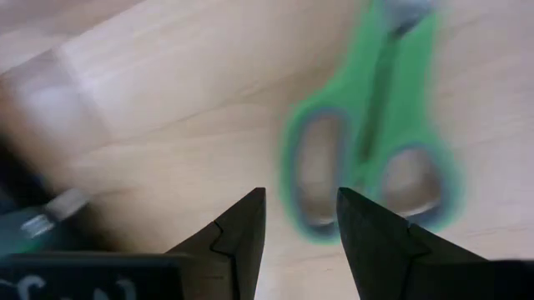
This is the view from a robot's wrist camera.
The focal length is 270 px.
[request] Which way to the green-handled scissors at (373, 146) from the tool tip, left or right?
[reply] Right
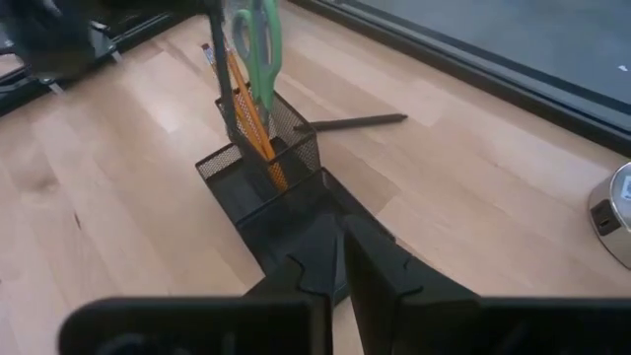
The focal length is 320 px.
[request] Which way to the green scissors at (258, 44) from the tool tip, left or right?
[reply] Left
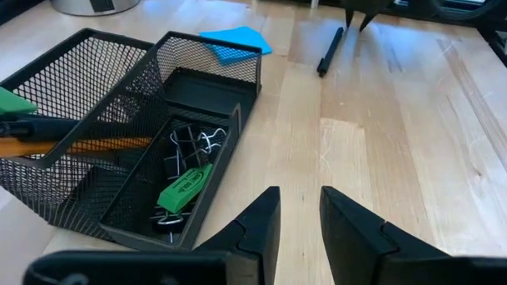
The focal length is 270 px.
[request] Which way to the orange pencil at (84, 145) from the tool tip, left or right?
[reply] Left
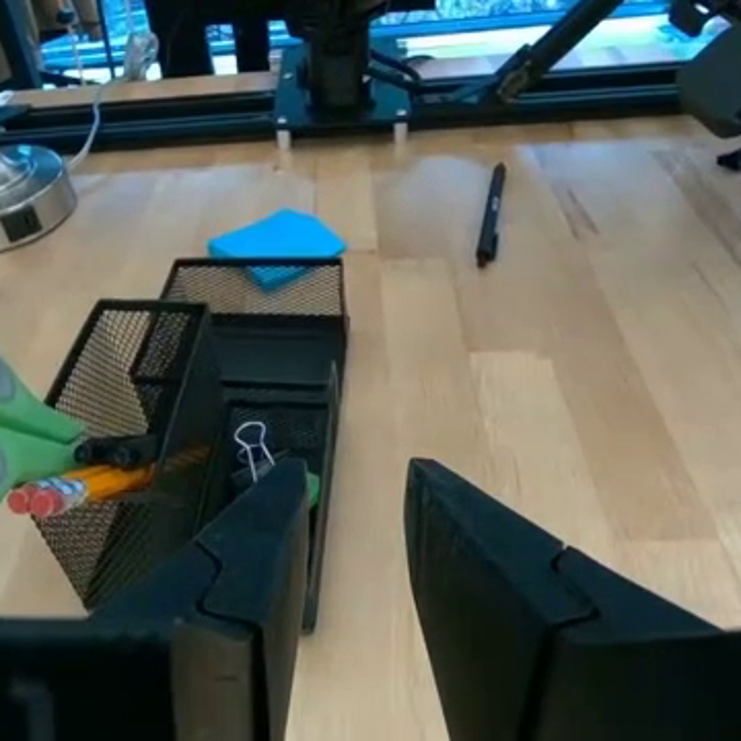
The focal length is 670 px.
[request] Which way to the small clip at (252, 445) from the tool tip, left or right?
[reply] Left
